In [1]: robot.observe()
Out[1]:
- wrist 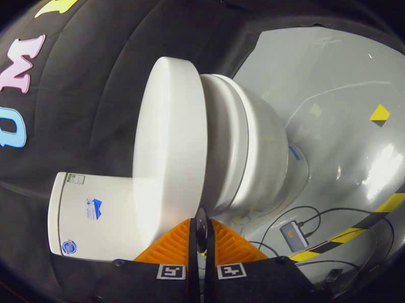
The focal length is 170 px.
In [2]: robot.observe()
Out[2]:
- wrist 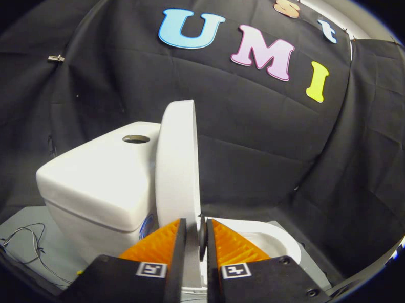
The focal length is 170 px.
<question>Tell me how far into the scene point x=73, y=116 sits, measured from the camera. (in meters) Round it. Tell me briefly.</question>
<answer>Roughly 0.77 meters.</answer>
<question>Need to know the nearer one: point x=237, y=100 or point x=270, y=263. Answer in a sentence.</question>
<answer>Point x=270, y=263 is nearer.</answer>
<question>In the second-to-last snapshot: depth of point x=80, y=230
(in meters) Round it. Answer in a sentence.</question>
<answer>It's roughly 0.31 meters from the lens.</answer>
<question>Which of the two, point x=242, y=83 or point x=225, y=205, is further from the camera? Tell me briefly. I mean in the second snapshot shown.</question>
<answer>Point x=225, y=205, by depth.</answer>
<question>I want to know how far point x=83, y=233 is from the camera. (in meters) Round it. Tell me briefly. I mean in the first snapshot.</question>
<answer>Depth: 0.31 meters.</answer>
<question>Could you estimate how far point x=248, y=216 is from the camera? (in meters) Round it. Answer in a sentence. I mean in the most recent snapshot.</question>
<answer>The depth is 1.11 meters.</answer>
